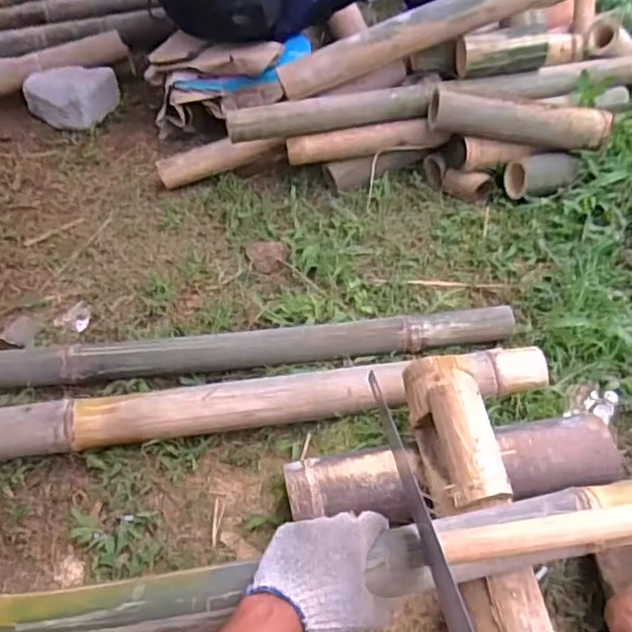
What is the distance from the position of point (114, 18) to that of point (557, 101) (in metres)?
1.242

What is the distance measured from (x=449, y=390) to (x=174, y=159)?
0.863 m

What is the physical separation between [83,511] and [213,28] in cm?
104.1

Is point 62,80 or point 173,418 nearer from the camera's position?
point 173,418

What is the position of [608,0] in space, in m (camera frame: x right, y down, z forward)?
(0.695, -0.744, 1.505)

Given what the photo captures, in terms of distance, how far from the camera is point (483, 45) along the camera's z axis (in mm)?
1219

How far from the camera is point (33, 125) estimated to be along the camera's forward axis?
1604 millimetres

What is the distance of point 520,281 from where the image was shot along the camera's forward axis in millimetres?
1121

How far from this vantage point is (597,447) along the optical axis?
0.783m

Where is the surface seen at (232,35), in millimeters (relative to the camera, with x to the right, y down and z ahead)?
(-179, -600, 1376)

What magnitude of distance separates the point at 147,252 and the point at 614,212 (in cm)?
89.6

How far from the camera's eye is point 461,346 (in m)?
1.034

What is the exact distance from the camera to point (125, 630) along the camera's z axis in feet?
1.776

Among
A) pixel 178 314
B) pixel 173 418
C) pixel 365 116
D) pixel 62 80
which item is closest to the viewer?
pixel 173 418

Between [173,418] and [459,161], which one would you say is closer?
[173,418]

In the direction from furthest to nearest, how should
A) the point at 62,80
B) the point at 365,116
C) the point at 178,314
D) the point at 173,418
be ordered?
the point at 62,80, the point at 365,116, the point at 178,314, the point at 173,418

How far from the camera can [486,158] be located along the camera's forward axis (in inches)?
49.27

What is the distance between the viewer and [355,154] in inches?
49.51

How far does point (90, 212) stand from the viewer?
4.391 ft

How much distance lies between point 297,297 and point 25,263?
0.562 m

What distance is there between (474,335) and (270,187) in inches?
22.74

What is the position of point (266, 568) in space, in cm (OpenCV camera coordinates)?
(-4.5, 23.2, 54.3)

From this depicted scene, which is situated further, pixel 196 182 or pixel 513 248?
pixel 196 182
